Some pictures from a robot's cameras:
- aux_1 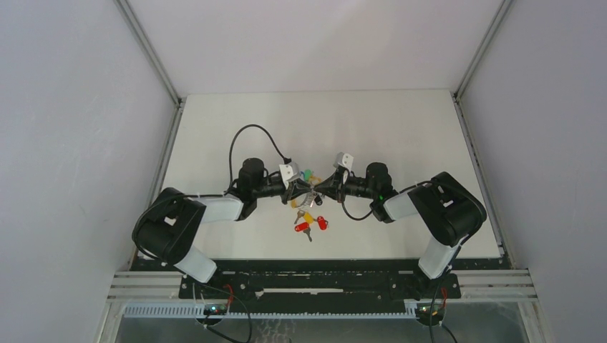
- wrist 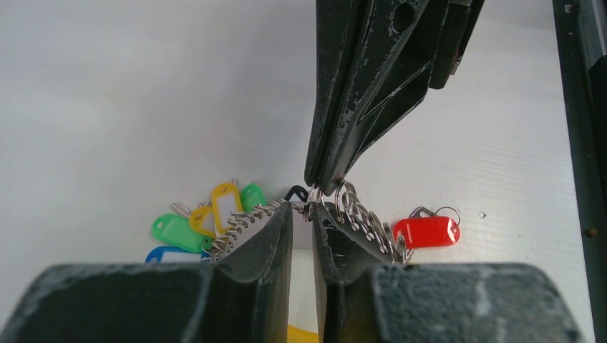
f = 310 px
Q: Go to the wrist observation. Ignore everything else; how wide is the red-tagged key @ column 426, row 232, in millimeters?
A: Roughly 32 mm.
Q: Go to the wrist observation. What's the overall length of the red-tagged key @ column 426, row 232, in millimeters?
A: Roughly 50 mm.
